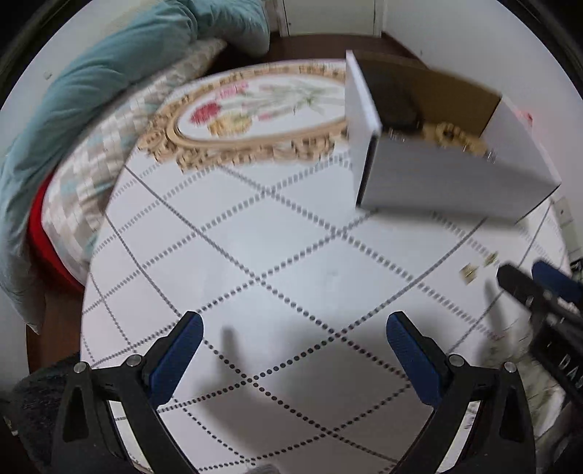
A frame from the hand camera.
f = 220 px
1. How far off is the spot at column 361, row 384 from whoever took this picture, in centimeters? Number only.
12
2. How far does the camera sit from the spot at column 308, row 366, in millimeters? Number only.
124
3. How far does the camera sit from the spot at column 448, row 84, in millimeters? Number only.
132
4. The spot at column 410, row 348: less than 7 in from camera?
yes
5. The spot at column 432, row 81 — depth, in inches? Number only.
5
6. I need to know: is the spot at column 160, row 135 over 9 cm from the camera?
yes
